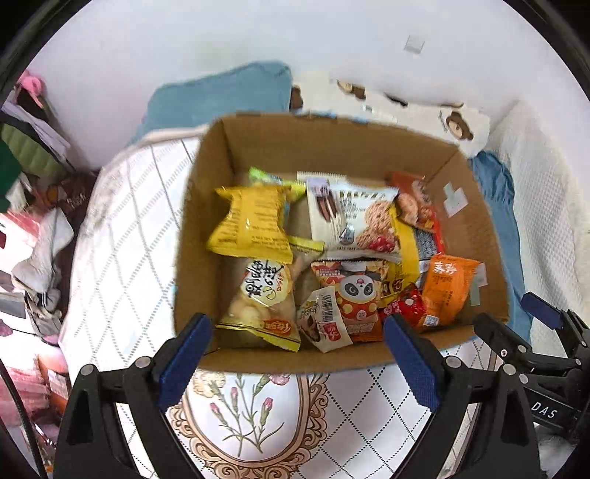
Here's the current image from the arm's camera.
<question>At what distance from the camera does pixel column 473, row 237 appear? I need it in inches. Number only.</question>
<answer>9.9</answer>
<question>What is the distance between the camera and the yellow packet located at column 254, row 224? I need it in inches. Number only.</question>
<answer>8.7</answer>
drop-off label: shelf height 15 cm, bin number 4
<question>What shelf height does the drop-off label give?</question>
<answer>15 cm</answer>
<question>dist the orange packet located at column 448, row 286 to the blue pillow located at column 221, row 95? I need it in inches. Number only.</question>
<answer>47.6</answer>
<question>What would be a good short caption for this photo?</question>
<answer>Snack packets in a cardboard box on a bed</answer>
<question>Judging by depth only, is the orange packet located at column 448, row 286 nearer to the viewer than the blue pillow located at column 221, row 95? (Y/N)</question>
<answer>Y</answer>
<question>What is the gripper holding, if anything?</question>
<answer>The gripper doesn't appear to be holding anything.</answer>
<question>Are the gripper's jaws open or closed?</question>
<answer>The jaws are open, with a wide gap between them.</answer>
